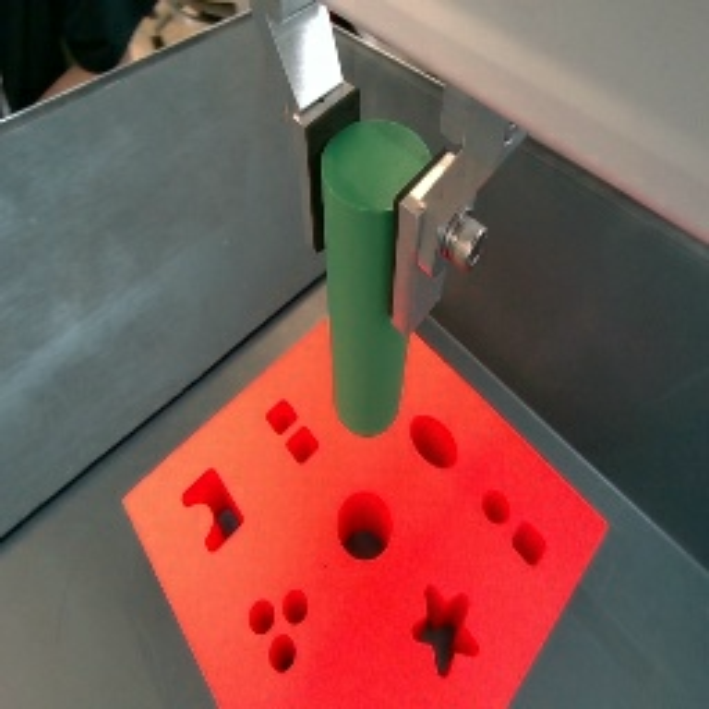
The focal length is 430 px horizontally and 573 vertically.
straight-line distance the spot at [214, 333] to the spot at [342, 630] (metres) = 0.236
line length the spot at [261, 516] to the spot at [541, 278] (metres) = 0.249
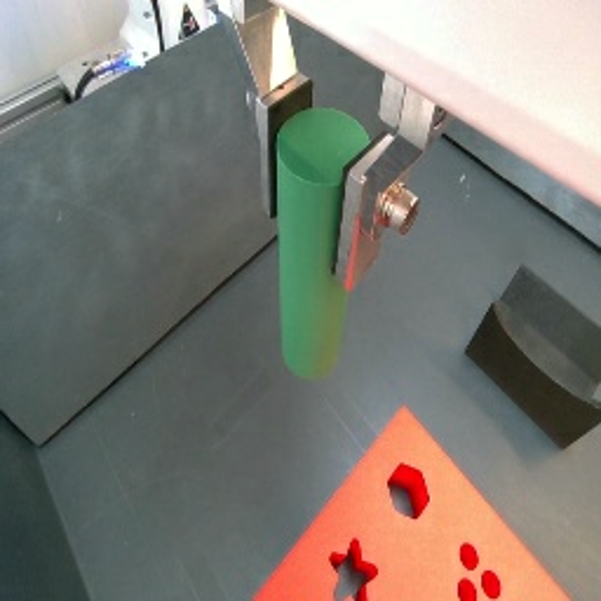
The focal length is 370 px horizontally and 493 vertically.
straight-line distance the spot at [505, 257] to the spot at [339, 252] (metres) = 0.442
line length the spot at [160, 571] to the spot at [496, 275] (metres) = 0.460
